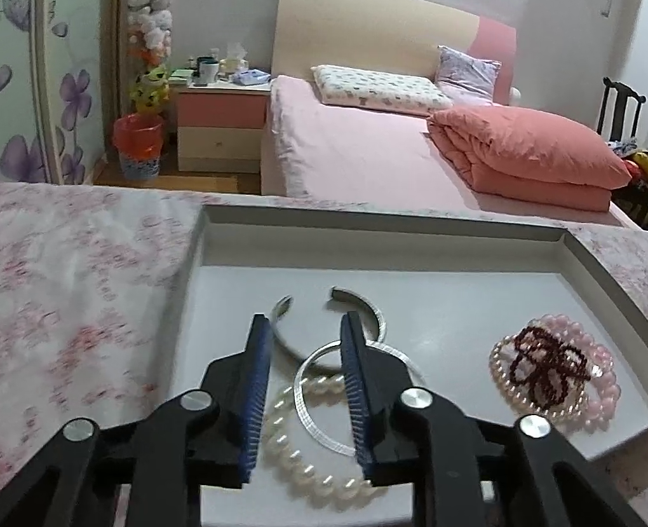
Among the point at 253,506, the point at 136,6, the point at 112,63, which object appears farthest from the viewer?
the point at 112,63

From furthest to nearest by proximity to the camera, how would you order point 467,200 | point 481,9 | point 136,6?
point 481,9
point 136,6
point 467,200

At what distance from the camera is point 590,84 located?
2230 millimetres

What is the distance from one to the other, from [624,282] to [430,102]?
5.198ft

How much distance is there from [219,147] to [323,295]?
1770 mm

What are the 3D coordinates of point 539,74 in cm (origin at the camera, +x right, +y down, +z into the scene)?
(148.8, -124.1, 214.8)

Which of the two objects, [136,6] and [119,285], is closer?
[119,285]

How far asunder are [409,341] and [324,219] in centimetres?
10.4

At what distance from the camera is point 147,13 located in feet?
4.81

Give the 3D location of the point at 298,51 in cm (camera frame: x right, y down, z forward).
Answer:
(-12.7, -110.7, 184.0)

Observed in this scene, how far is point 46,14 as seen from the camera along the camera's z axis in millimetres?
888

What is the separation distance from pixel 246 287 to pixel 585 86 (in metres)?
3.12

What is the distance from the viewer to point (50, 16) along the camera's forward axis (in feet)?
3.09

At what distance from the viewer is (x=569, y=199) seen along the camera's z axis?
1191mm

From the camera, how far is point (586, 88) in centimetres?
224.4

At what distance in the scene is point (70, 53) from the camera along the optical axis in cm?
118.7

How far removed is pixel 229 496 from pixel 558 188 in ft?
4.51

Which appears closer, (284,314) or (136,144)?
(284,314)

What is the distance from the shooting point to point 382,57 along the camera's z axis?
1917mm

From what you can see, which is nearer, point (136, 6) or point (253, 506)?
point (253, 506)

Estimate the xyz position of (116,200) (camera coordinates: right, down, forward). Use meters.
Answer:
(-0.181, -0.052, 0.306)

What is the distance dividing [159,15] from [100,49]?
1.123 ft

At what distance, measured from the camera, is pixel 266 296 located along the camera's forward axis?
24.6cm
